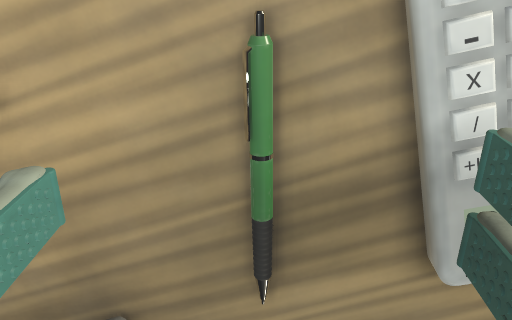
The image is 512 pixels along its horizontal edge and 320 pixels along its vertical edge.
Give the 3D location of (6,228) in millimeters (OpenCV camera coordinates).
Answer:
(-59, 16, 104)

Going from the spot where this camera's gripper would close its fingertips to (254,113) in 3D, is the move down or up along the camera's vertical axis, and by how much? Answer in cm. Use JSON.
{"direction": "up", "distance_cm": 3.0}

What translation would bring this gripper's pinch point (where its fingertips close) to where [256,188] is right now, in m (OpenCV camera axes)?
(-0.002, 0.001, 0.063)

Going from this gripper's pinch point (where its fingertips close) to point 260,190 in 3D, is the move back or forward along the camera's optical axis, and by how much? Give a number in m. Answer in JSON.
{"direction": "forward", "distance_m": 0.062}

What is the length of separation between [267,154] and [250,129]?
0.01 metres

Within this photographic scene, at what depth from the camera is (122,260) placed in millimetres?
222

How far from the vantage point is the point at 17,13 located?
174 mm

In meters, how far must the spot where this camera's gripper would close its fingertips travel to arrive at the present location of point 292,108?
0.07

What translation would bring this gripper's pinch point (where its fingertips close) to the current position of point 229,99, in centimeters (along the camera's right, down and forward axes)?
(-1.3, -3.6, 5.6)

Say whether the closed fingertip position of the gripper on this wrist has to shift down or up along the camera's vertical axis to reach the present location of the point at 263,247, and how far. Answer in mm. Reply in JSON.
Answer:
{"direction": "down", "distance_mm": 30}

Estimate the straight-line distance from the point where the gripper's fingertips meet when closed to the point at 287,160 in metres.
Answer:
0.07

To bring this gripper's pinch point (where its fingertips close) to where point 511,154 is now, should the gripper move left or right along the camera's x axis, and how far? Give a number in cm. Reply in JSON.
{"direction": "right", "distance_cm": 6.0}

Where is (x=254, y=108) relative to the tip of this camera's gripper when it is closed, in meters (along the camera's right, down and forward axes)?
(-0.003, -0.032, 0.048)

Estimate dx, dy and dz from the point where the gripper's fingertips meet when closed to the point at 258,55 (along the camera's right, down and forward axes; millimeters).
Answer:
(-1, -51, 39)

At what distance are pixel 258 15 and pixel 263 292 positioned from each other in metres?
0.13

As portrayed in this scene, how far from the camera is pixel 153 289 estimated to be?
22.9 centimetres

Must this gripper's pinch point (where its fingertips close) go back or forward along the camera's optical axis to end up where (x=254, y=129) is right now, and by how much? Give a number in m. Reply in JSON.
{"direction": "forward", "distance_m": 0.052}

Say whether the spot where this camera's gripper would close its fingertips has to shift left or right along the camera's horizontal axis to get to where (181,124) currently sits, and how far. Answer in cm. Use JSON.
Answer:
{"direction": "left", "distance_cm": 3.5}

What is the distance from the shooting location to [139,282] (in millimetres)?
227
